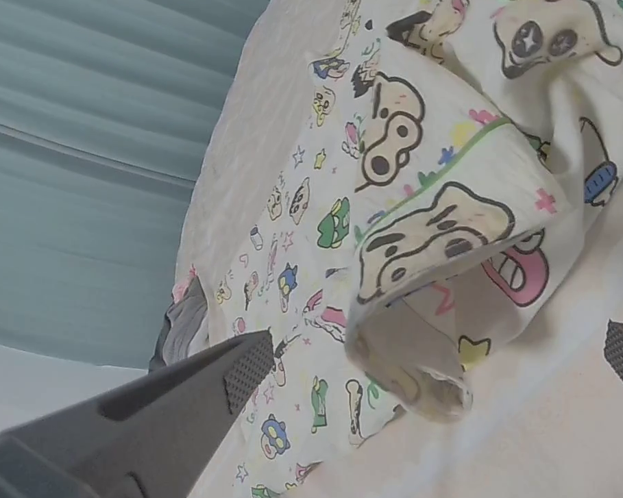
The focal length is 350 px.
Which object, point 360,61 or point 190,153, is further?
point 190,153

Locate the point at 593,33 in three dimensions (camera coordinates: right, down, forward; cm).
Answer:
(8.0, -6.1, 6.7)

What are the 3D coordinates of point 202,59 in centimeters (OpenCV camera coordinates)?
(-53.0, -79.6, 146.8)

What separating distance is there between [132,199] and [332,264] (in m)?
1.794

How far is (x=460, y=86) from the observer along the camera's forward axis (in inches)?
3.97

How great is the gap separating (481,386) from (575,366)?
2.00 inches

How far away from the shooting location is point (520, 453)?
13.8 centimetres

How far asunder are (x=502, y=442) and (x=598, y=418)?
0.050 m

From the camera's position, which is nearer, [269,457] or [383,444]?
[383,444]

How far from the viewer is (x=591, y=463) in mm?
111

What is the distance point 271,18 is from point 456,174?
104.9 centimetres

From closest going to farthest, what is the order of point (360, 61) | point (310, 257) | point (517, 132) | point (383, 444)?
point (517, 132), point (383, 444), point (360, 61), point (310, 257)

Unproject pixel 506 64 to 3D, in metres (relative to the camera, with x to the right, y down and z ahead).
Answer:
(0.058, -0.056, 0.087)

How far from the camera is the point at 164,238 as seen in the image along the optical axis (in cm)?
200.8

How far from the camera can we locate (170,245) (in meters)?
2.049

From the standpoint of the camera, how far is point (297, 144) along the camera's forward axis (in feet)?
1.367

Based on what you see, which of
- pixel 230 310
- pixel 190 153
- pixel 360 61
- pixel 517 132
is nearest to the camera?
pixel 517 132

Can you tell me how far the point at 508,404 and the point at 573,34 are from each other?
0.514ft

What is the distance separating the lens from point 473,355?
0.511ft

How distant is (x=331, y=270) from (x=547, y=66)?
0.248 metres

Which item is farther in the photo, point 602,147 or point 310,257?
point 310,257

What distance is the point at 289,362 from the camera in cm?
33.4

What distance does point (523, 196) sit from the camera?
0.089 meters
